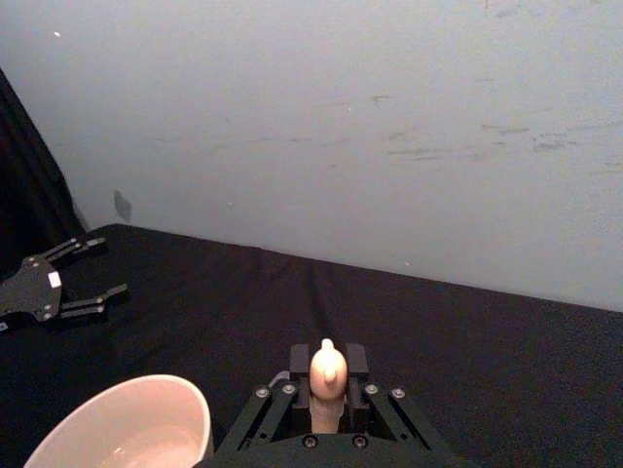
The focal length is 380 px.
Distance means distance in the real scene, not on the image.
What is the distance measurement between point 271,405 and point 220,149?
486mm

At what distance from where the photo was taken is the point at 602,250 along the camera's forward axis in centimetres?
35.6

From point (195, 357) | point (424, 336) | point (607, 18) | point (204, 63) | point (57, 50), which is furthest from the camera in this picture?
point (57, 50)

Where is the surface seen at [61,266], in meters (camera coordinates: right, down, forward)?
(-0.259, 0.034, 0.398)

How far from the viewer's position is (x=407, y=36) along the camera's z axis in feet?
1.163

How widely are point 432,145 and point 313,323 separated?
231 millimetres

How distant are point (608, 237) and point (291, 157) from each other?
1.148 feet

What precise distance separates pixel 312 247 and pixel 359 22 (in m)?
0.298

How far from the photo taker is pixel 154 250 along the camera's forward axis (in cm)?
69.1

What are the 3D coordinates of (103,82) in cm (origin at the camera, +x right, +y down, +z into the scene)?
(-34.2, -25.3, 63.2)

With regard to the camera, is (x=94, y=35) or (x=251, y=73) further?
(x=94, y=35)

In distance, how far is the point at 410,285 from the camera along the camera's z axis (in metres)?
0.459

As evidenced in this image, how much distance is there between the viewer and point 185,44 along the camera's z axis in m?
0.500

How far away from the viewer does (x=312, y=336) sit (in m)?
0.415

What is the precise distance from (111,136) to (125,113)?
0.079 meters

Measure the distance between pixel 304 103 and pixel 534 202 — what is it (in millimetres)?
268

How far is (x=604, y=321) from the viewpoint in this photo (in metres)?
0.357

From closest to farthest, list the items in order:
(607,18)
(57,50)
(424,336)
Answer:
(607,18)
(424,336)
(57,50)

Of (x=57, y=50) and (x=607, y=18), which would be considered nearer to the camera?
(x=607, y=18)

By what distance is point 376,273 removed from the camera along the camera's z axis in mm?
494

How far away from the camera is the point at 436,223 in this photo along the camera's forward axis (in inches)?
17.14

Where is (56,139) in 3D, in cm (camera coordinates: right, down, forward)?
(-54.3, -20.3, 81.7)

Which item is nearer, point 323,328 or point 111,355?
point 323,328
